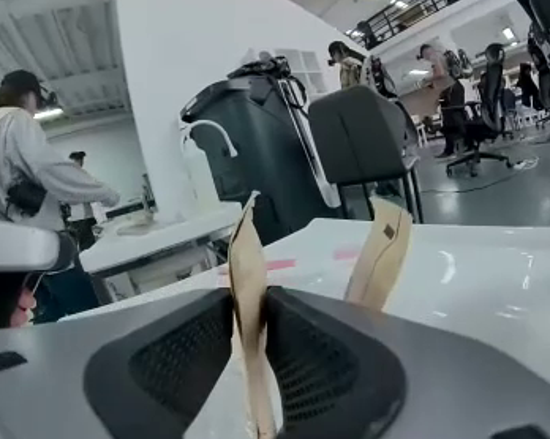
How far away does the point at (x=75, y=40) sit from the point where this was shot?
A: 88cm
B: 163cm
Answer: B
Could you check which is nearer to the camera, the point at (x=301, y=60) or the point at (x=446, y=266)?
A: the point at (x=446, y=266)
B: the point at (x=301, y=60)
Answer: A
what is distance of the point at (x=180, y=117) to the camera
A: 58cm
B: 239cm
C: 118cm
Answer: C
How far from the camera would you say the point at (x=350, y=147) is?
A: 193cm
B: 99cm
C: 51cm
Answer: B
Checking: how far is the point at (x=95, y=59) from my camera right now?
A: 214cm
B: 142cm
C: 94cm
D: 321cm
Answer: A
